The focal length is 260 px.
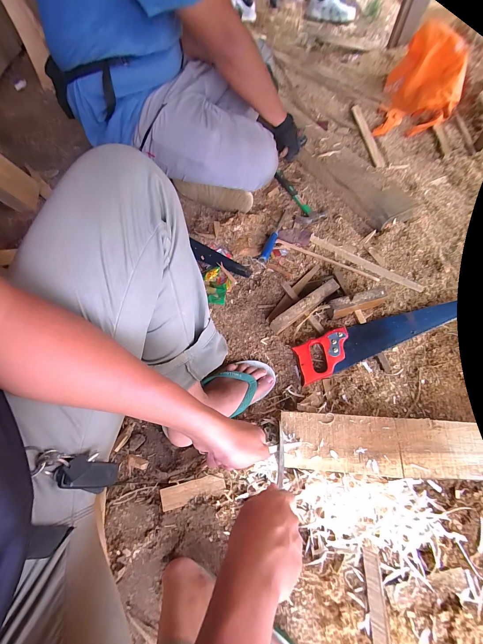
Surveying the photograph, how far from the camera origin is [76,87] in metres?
0.67

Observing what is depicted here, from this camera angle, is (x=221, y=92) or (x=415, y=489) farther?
(x=221, y=92)

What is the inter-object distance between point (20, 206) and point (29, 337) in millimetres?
958

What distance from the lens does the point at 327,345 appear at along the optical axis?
0.58m

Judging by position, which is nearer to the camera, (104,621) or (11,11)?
(104,621)

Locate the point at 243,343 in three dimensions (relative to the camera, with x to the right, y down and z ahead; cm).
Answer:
(0.6, 5.4, 64.0)

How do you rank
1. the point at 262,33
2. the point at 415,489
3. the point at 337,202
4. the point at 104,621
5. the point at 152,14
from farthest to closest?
the point at 262,33 → the point at 337,202 → the point at 152,14 → the point at 415,489 → the point at 104,621

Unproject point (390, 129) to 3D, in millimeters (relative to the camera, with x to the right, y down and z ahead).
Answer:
(544, -703, 942)

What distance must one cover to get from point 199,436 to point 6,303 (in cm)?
23.0

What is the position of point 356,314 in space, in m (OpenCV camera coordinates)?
(0.273, -0.018, 0.611)

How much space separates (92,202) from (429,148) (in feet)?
3.62

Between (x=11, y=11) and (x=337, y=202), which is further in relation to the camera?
(x=11, y=11)

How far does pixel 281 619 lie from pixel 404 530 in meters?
0.25

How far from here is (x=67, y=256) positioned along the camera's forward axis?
28.9cm

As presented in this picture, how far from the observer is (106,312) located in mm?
301

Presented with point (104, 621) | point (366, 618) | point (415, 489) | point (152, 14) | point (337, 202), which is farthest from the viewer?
point (337, 202)

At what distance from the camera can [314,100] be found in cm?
104.6

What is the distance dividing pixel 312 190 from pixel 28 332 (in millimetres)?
842

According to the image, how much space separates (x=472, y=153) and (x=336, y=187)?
462mm

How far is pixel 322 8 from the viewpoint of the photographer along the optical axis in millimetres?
1145

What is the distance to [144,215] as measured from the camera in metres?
0.29

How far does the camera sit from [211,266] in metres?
0.74

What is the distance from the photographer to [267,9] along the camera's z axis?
1327 mm
